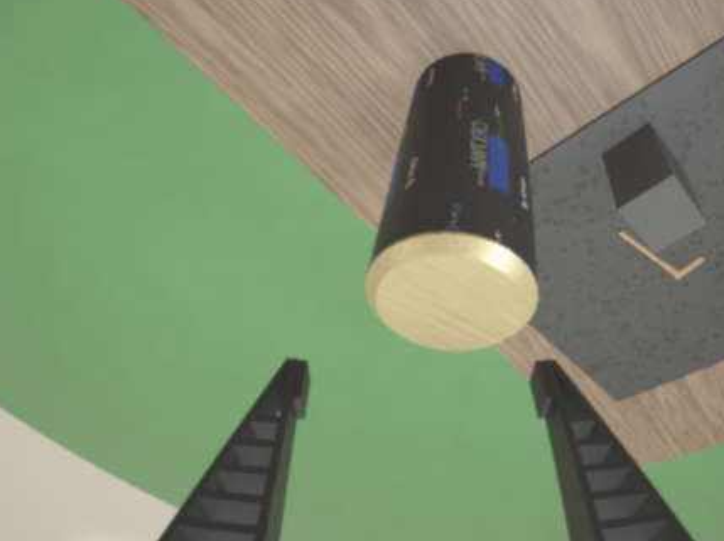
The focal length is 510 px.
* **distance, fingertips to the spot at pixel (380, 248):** 38 mm.
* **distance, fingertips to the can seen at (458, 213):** 46 mm.
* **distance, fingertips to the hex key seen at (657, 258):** 215 mm.
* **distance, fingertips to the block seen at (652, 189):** 140 mm.
